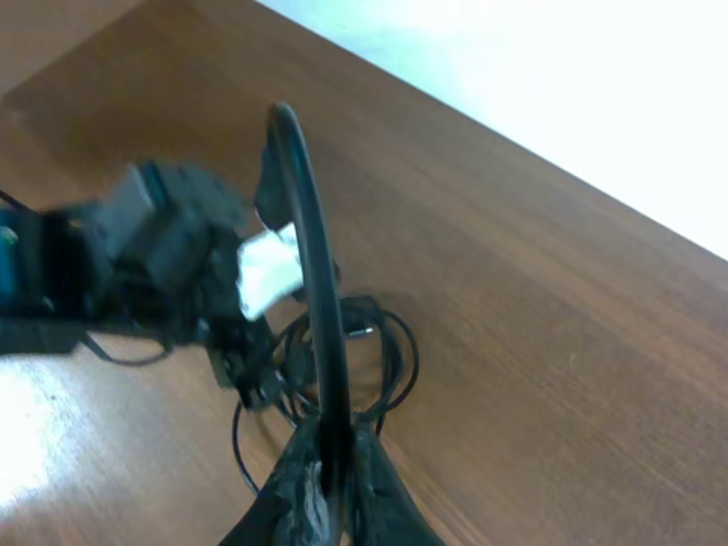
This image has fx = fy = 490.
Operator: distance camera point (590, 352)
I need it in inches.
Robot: 19.9 in.
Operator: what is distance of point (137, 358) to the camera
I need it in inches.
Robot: 21.2 in.
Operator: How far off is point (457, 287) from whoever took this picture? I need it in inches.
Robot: 21.6 in.
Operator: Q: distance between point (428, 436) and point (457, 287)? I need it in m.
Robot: 0.163 m.
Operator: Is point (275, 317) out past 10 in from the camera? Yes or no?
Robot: Yes.
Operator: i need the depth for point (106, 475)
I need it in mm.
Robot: 482 mm.
